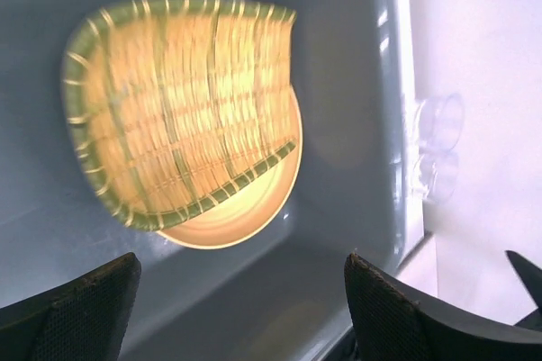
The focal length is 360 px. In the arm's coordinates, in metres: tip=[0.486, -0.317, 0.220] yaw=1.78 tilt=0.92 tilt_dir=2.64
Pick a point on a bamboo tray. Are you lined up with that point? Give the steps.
Bamboo tray: at (176, 90)
Spot straight below the gripper: (112, 202)
Offset right in the picture ≈ 0.062 m
Offset up in the picture ≈ 0.085 m
Picture right, in the arm's axes = (cos(yaw), sin(yaw)) = (cos(1.78), sin(1.78)) = (-0.208, 0.978)
Picture up, in the arm's axes = (-sin(yaw), cos(yaw)) = (-0.978, -0.208)
Move = offset right × picture right + offset up × picture up = 0.062 × (-0.208, 0.978) + 0.085 × (-0.978, -0.208) = (-0.096, 0.043) m
Target = tip + move = (0.486, -0.317) + (-0.096, 0.043) = (0.390, -0.274) m
Distance to move = √((-0.096)² + 0.043²) = 0.105 m
Lined up (within 0.02 m)? 0.105 ≥ 0.02, so no
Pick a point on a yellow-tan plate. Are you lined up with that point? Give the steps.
Yellow-tan plate: at (240, 216)
Spot straight below the gripper: (112, 202)
Offset right in the picture ≈ 0.136 m
Offset up in the picture ≈ -0.035 m
Picture right, in the arm's axes = (cos(yaw), sin(yaw)) = (cos(1.78), sin(1.78)) = (-0.208, 0.978)
Picture up, in the arm's axes = (-sin(yaw), cos(yaw)) = (-0.978, -0.208)
Move = offset right × picture right + offset up × picture up = 0.136 × (-0.208, 0.978) + (-0.035) × (-0.978, -0.208) = (0.006, 0.140) m
Target = tip + move = (0.486, -0.317) + (0.006, 0.140) = (0.492, -0.177) m
Distance to move = √(0.006² + 0.140²) = 0.140 m
Lined up (within 0.02 m)? 0.140 ≥ 0.02, so no
